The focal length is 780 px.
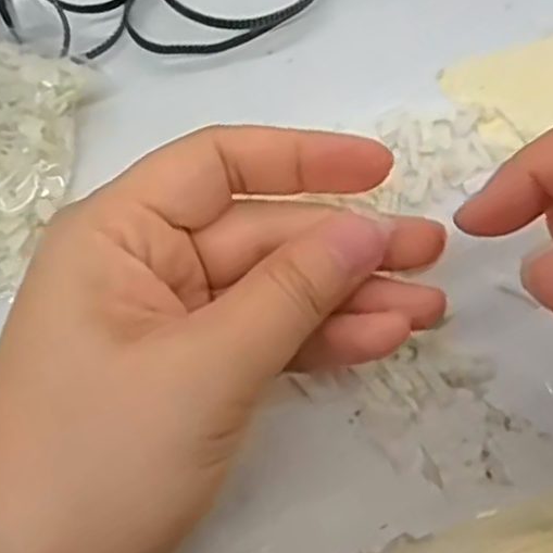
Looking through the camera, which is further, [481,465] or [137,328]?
[481,465]

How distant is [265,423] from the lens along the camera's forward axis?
240 millimetres

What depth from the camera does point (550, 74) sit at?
10.32 inches

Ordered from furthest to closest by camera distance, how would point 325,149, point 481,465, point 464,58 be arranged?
point 464,58 > point 481,465 > point 325,149

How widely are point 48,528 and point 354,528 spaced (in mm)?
105

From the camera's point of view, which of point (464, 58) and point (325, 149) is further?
point (464, 58)

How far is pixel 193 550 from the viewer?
232 mm

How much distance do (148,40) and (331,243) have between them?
123 millimetres

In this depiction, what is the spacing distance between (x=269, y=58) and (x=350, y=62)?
0.03m

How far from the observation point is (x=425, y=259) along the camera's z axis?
7.68 inches

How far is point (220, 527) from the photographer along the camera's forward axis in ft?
0.77

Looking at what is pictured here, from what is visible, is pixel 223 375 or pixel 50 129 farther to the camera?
pixel 50 129

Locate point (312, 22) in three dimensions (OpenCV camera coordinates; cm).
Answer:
(1.3, -9.1, 27.0)

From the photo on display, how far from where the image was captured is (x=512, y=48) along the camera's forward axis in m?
0.27

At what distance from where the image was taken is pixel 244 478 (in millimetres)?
238

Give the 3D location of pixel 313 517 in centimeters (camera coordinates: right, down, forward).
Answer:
(1.1, 6.8, 23.5)

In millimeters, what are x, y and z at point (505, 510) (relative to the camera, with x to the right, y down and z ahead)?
(64, 65, 229)

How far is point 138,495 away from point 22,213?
0.12m

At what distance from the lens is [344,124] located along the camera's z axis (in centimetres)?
25.8

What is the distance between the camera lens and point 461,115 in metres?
0.26

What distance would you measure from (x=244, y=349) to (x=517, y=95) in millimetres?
147

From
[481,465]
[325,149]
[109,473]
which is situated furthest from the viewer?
[481,465]
